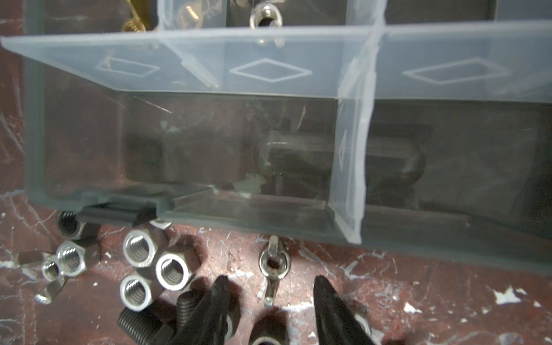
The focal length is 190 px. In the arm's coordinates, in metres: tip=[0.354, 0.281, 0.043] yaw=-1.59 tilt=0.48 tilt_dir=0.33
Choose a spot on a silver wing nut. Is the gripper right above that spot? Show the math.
Silver wing nut: at (272, 262)
Going straight down, the gripper lands at: (275, 255)
Gap right in the image ≈ -0.003 m
Gap up in the image ≈ -0.005 m
Image right, in the arm's axes = (cos(yaw), sin(yaw)) = (cos(-1.59), sin(-1.59)) = (-0.019, -1.000)
Image up, in the arm's axes = (-sin(yaw), cos(yaw)) = (1.000, -0.019)
Move = gap right · image right + gap up · image up = -0.003 · (-0.019, -1.000) + (-0.005) · (1.000, -0.019) = (-0.005, 0.003) m
Goal = tip + move = (0.354, 0.281) + (-0.005, 0.003) = (0.349, 0.284) m
Distance to move = √((-0.005)² + 0.003²) = 0.006 m
Lined up (within 0.02 m)? 0.006 < 0.02, so yes
